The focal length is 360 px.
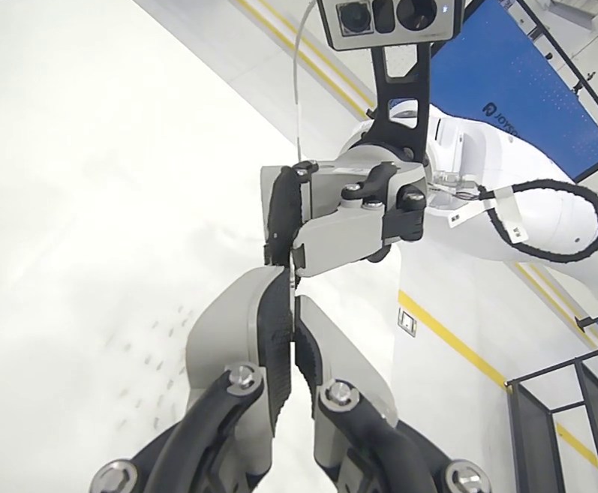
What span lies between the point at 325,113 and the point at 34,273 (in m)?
2.55

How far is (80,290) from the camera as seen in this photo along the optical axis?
0.26m

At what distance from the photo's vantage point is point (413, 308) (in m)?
1.89

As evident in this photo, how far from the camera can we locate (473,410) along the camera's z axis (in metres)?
1.72

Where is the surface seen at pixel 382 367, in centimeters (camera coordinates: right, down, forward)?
(10.5, 15.0, 43.4)

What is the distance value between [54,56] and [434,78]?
2850 mm

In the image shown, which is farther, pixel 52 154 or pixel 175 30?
pixel 175 30

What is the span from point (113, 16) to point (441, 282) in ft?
7.00

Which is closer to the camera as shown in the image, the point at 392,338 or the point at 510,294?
the point at 392,338

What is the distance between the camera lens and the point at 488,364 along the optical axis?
2.05 meters

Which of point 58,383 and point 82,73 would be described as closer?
point 58,383

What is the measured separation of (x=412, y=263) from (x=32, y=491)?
211.9 centimetres

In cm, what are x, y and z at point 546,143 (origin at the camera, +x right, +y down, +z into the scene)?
(183.5, -76.3, 273.4)

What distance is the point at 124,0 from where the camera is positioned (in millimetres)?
509

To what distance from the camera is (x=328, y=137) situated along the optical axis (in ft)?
7.97

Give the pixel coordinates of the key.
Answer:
(290, 285)

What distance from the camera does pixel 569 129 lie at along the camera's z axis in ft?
8.66

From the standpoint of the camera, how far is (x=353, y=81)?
3009 millimetres
